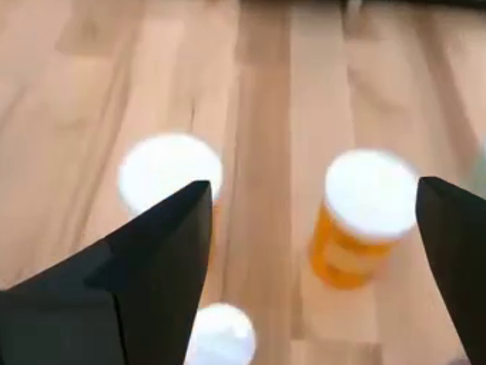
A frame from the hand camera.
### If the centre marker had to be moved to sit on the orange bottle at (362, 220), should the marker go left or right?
right

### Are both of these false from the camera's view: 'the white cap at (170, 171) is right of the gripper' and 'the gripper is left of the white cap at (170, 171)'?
yes

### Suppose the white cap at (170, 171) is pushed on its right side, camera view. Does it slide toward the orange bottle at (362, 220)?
no

